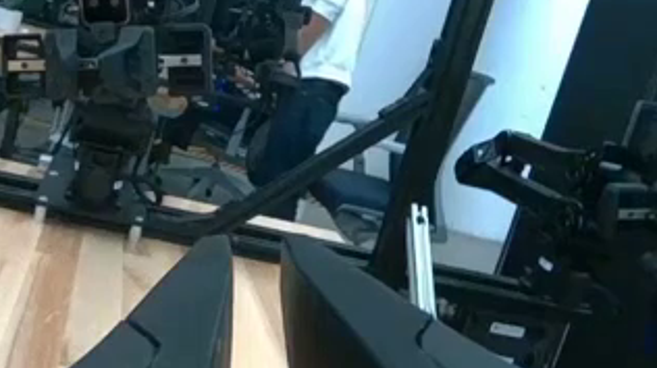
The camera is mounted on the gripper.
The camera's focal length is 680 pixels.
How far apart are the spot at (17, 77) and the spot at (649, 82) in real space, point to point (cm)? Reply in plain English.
Around 238.6 cm, point to point.
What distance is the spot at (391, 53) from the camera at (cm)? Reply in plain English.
Looks like 411.5 cm.
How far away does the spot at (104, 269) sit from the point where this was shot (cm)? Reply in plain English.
63.1 cm or so.
